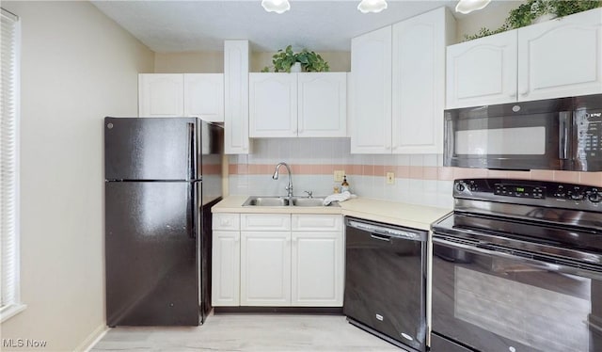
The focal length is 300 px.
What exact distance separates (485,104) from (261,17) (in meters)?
1.63

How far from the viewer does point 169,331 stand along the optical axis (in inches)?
85.5

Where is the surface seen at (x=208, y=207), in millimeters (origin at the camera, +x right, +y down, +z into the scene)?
(-731, 249, 2342)

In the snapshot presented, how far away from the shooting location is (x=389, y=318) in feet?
6.50

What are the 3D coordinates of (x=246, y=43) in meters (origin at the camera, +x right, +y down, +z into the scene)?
(-0.47, -1.14, 2.56)

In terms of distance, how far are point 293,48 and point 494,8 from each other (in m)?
1.55

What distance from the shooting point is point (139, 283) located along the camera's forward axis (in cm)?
212

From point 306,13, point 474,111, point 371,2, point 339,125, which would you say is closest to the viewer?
point 371,2

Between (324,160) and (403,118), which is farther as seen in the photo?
(324,160)

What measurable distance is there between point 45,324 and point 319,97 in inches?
91.7

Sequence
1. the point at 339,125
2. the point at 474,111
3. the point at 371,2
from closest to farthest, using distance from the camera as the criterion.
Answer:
1. the point at 371,2
2. the point at 474,111
3. the point at 339,125

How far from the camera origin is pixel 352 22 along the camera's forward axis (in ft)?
7.33

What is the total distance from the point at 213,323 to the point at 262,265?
566 millimetres

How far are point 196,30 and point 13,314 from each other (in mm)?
2145

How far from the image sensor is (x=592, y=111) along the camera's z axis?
1.42 meters

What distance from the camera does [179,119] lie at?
6.79 feet

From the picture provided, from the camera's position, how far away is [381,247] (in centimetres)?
200

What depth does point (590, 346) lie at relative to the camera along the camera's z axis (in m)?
1.27

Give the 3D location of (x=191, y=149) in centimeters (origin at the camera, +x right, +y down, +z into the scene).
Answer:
(-77, -19, 208)

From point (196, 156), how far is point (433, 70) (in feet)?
5.79

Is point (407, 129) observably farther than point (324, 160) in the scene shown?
No

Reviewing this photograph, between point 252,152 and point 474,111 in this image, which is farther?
point 252,152

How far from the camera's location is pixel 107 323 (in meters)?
2.13
